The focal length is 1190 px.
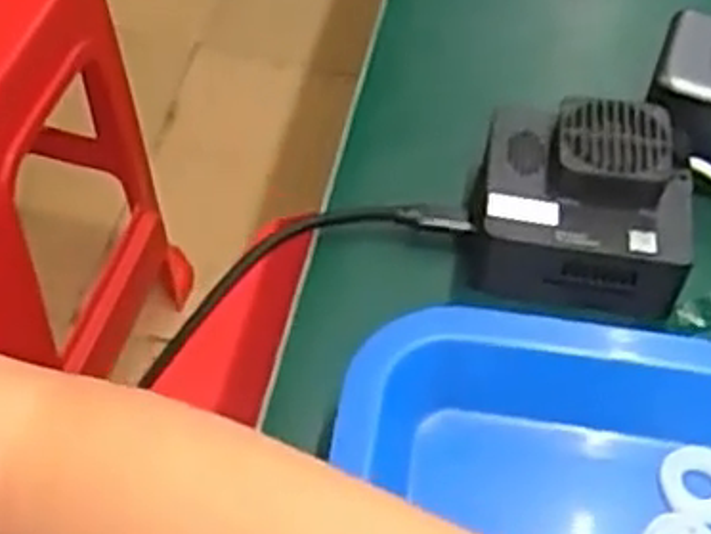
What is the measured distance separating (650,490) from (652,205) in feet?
0.352

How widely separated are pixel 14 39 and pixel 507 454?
24.96 inches

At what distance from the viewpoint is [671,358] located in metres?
0.401

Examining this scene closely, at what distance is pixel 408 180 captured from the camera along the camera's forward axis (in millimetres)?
472

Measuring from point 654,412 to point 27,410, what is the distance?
21.0cm

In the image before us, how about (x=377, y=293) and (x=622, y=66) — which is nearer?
(x=377, y=293)

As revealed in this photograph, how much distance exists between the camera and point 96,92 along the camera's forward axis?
1.113 m

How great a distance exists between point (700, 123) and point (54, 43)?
62.5 centimetres

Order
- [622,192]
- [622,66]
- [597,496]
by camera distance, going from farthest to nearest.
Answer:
[622,66]
[622,192]
[597,496]

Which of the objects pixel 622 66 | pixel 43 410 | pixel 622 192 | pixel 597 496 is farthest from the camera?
pixel 622 66

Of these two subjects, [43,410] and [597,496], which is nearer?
[43,410]

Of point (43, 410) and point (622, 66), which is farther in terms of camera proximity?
point (622, 66)

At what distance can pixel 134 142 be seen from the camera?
1.176 meters

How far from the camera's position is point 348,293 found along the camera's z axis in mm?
472

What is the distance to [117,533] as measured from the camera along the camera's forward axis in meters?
0.302

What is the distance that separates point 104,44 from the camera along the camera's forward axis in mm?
1065

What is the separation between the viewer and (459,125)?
1.639 feet

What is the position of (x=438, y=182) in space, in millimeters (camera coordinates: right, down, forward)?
(33, -33, 472)

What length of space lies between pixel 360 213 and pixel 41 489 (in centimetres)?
19.0

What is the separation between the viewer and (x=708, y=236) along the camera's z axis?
477 mm

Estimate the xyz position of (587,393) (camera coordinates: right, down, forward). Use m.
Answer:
(0.079, 0.043, 0.410)

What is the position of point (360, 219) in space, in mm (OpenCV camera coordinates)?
(2, -18, 460)

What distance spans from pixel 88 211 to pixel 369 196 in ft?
3.166
